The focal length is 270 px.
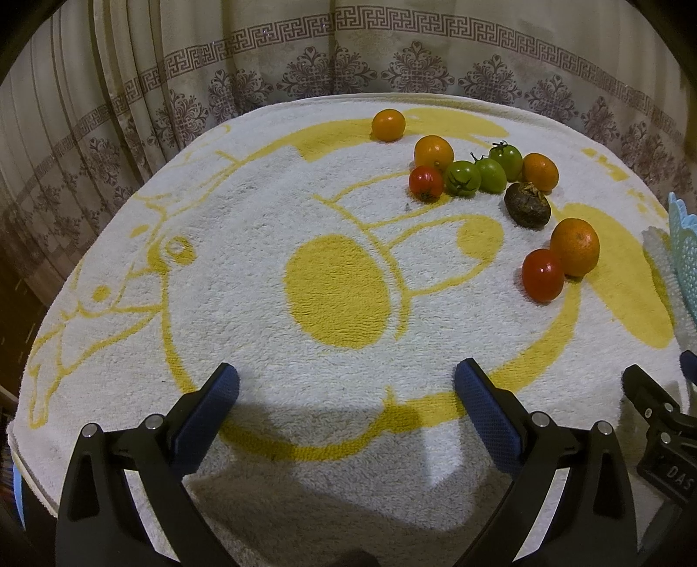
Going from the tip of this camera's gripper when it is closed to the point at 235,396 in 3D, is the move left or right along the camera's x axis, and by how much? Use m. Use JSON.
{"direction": "left", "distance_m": 0.047}

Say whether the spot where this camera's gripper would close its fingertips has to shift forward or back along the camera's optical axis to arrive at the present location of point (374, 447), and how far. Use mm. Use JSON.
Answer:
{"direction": "back", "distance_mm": 38}

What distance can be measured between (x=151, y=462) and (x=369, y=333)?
0.103m

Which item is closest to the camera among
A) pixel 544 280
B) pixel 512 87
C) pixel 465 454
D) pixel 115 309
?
pixel 465 454

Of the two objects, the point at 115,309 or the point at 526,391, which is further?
the point at 115,309

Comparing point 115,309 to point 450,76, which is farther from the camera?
point 450,76

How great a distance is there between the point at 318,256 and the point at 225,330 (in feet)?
0.219

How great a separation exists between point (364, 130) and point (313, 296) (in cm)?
22.6

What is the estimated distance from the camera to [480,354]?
0.367 feet

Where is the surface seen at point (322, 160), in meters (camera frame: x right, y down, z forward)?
(-0.021, -0.115, 0.225)

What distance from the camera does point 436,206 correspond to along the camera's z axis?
18.0 cm

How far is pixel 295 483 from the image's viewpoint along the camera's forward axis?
8.4 centimetres

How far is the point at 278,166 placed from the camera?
0.729ft

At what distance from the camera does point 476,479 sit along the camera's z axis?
0.255ft

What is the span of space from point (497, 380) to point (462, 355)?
0.021 meters

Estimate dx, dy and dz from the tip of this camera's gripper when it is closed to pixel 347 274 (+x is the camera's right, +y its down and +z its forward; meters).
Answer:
(0.002, -0.042, 0.014)

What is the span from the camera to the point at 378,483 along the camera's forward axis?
8.3 centimetres

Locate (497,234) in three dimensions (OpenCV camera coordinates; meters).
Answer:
(0.104, -0.036, 0.159)

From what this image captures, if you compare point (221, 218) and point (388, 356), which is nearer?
point (388, 356)

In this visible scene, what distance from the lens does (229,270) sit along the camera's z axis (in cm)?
15.1

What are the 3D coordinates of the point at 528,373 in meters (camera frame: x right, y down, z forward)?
(0.087, 0.041, 0.101)

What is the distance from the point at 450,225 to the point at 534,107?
20.43 inches

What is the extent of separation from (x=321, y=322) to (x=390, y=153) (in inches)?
7.54

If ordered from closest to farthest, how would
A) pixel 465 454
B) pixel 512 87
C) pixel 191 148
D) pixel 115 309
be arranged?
pixel 465 454
pixel 115 309
pixel 191 148
pixel 512 87

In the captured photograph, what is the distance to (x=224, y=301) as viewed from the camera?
0.450 feet

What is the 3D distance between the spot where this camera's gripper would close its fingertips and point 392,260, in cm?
6.0

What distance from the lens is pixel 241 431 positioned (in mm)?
97
